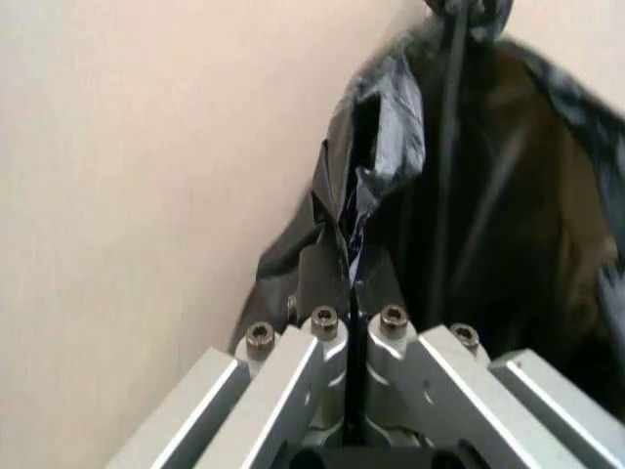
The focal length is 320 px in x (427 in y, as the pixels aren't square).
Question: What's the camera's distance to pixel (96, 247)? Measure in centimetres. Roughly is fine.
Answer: About 20 cm.

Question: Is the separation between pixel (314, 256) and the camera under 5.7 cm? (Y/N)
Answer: N.

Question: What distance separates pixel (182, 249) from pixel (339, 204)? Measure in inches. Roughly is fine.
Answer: About 6 in.

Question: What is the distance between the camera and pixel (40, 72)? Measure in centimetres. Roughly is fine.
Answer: About 19 cm.

